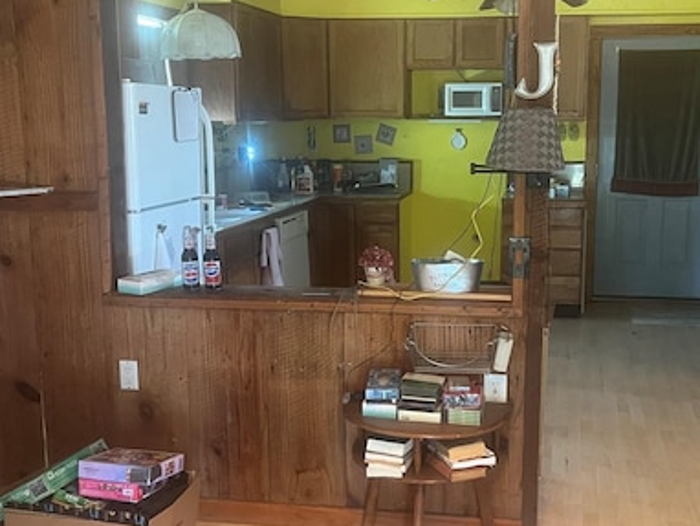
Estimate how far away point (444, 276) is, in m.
2.984
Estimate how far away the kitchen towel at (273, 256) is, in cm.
487.5
